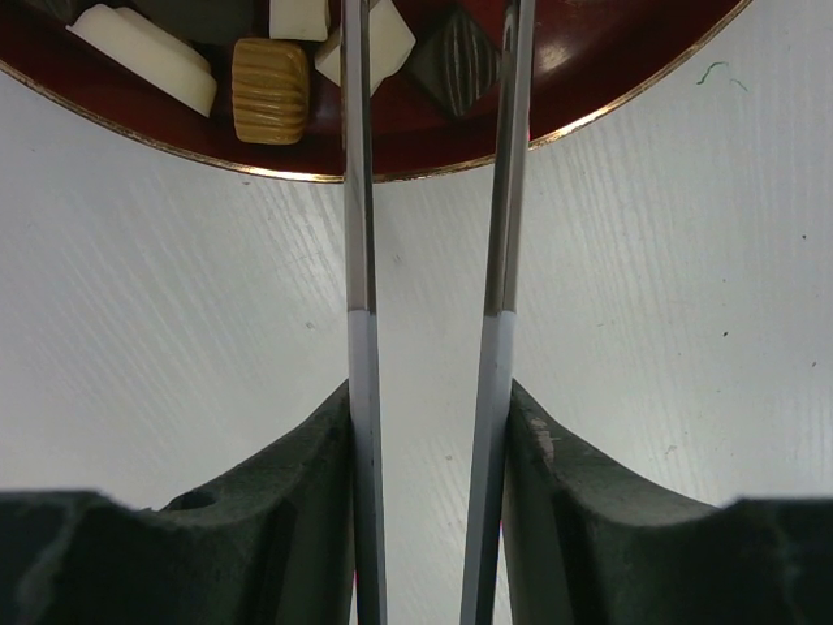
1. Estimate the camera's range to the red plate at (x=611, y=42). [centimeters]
17.5 centimeters
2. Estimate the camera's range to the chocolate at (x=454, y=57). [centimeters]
16.3 centimeters
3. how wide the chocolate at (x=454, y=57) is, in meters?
0.023 meters
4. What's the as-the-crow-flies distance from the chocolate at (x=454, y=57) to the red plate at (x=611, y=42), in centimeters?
5.2 centimeters
